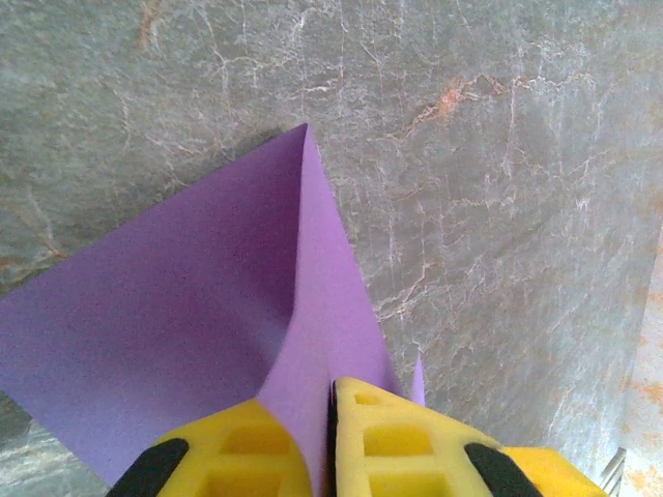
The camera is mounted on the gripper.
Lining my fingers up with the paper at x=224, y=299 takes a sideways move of 2.9 centimeters to the left.
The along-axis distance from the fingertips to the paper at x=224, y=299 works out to 2.3 centimeters.
